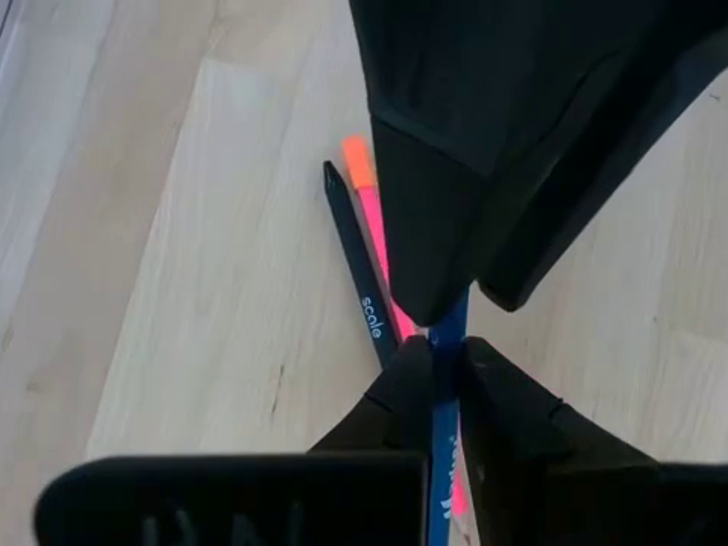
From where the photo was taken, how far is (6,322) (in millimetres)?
229

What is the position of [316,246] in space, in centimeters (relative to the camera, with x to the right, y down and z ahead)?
(-2.1, -1.2, 22.6)

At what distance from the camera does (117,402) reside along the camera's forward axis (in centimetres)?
22.2

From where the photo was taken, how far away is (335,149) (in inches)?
9.09

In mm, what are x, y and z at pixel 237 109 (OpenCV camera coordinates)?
(-59, -76, 235)

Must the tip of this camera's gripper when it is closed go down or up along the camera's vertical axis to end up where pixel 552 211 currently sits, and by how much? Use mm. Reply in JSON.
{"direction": "up", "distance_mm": 32}

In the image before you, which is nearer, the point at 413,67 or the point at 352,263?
the point at 413,67

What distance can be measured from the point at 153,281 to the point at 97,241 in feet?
0.103

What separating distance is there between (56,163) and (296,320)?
132 mm

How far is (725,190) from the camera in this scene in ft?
0.722

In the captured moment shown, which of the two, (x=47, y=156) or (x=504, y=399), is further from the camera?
(x=47, y=156)

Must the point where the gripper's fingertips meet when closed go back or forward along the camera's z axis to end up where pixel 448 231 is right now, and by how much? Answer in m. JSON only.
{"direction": "back", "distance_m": 0.029}

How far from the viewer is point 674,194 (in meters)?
0.221

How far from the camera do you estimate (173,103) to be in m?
0.237

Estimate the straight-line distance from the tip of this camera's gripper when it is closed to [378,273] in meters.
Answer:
0.117

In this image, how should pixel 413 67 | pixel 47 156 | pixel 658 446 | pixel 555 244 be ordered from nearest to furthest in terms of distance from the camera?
pixel 413 67
pixel 555 244
pixel 658 446
pixel 47 156

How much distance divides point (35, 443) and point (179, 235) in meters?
0.108

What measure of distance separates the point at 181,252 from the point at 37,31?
0.417 ft

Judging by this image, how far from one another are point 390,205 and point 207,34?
0.200 metres

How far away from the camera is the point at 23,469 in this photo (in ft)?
0.725

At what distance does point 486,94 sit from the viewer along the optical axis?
0.064 m

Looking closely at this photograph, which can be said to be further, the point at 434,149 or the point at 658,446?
the point at 658,446

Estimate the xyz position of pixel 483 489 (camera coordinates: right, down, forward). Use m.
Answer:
(0.020, 0.036, 0.079)

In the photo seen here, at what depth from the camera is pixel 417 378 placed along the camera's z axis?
0.268 feet

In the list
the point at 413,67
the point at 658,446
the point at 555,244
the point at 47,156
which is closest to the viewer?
the point at 413,67

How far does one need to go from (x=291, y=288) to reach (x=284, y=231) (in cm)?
2.7

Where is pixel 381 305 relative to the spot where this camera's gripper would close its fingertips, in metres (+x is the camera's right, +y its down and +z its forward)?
(-0.012, -0.006, 0.109)
